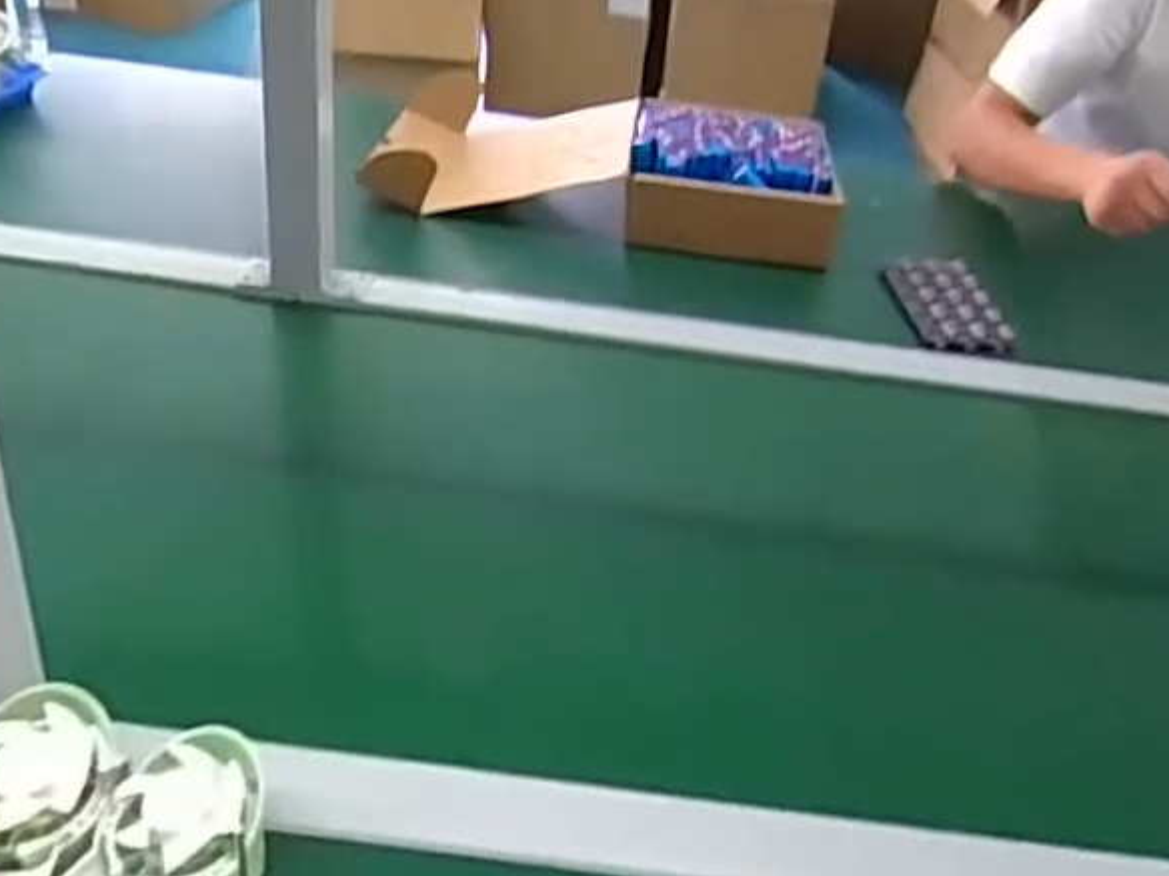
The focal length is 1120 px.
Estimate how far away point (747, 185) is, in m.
1.040
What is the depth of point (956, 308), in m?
0.989
